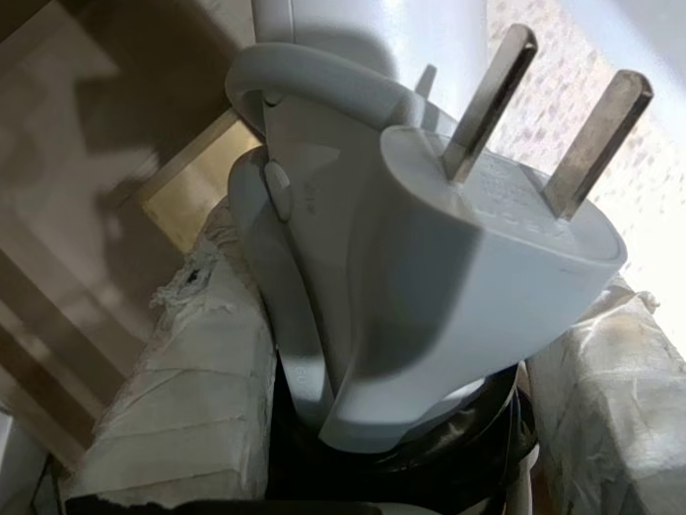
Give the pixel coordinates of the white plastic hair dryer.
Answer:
[377, 205]

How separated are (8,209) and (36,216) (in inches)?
1.23

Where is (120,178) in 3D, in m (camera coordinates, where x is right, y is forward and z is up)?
(-0.262, 0.743, 0.094)

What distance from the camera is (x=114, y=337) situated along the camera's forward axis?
748mm

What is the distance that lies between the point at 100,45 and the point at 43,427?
42.7 cm

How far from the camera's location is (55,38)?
0.721m

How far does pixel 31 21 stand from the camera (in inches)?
28.68

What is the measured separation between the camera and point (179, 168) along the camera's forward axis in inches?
29.61

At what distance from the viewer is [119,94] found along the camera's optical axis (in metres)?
0.737

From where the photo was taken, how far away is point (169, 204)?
0.749m

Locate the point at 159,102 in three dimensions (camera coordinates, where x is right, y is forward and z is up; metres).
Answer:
(-0.219, 0.748, 0.185)

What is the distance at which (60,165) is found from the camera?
73.0 cm

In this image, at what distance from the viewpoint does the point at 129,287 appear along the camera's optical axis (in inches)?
29.75
